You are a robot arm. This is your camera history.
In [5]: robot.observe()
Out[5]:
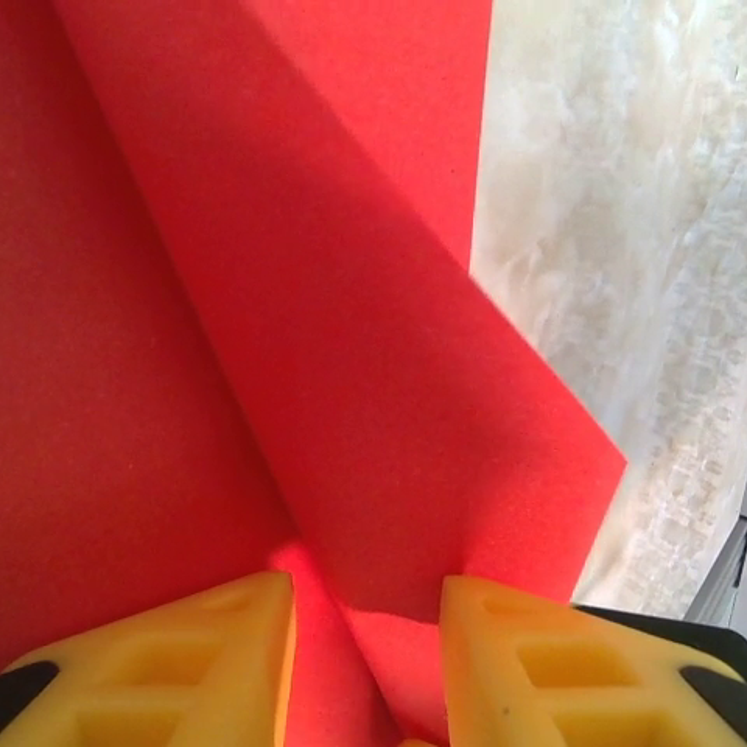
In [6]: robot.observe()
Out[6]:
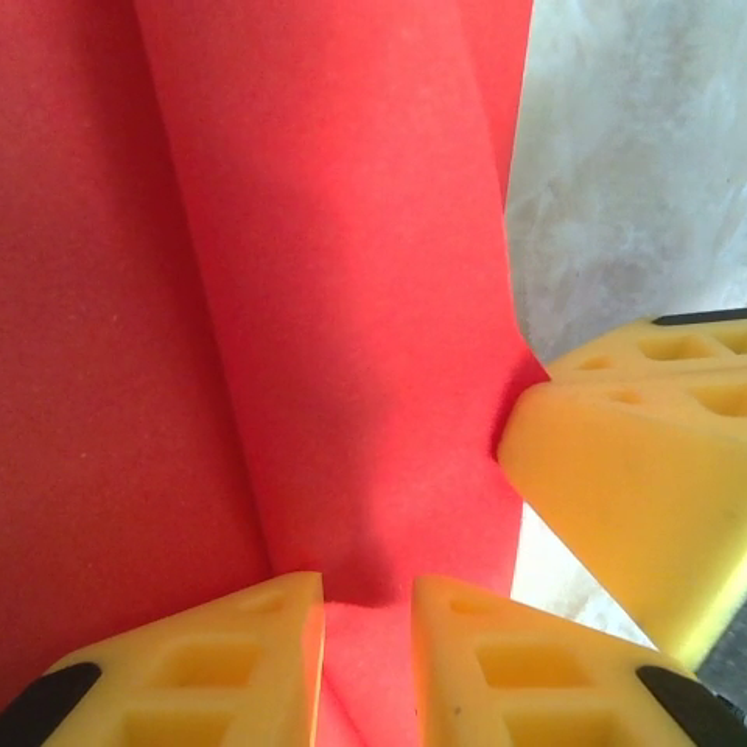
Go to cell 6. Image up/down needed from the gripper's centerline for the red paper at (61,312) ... up
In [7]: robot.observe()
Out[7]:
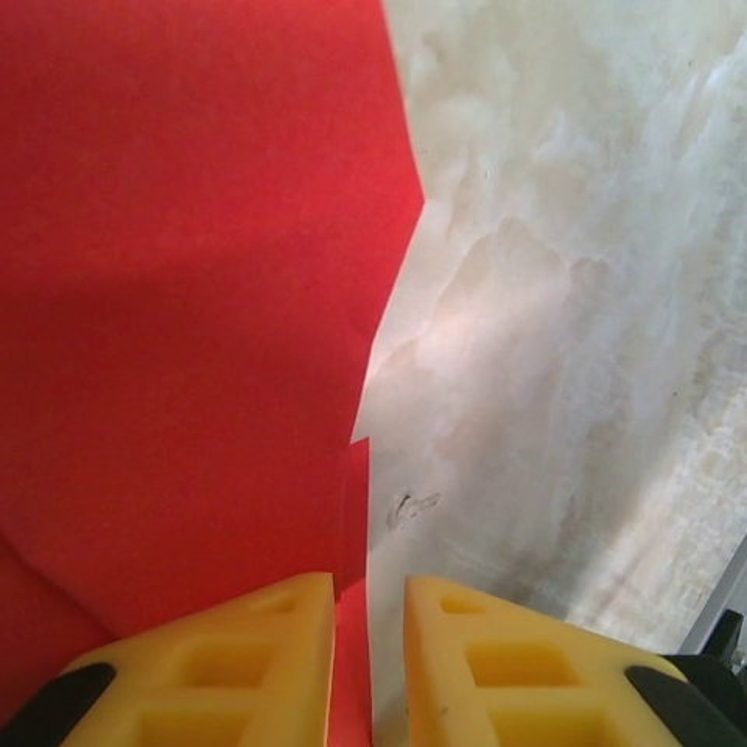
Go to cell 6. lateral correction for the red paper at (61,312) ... left: 1.2 in
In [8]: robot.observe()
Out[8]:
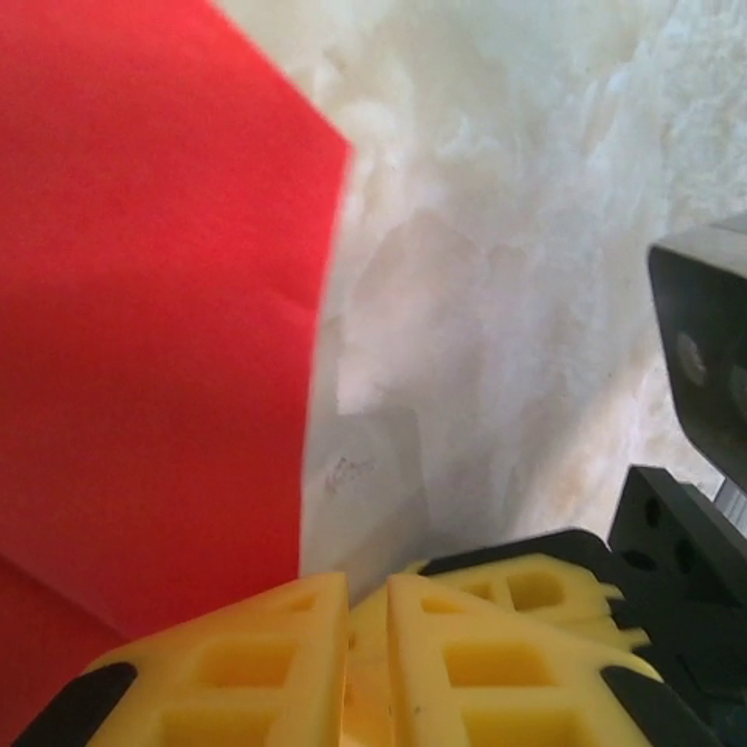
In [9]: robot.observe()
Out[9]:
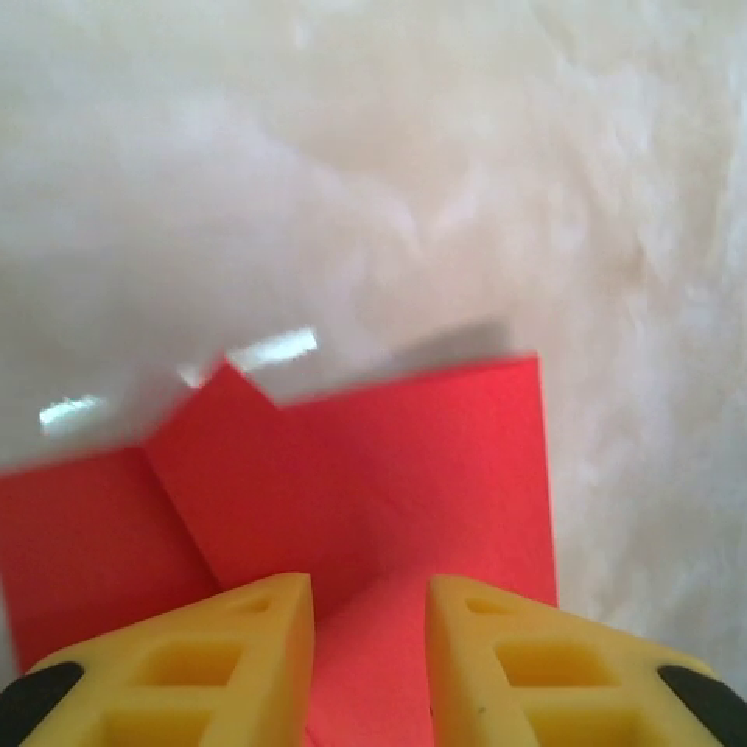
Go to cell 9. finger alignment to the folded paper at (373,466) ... right: 0.0 in and up: 0.5 in
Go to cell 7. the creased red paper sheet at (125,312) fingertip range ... 2.3 in
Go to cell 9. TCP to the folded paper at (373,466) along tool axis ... 0.7 in
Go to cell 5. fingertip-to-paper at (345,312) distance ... 1.8 in
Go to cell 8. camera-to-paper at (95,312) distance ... 3.0 in
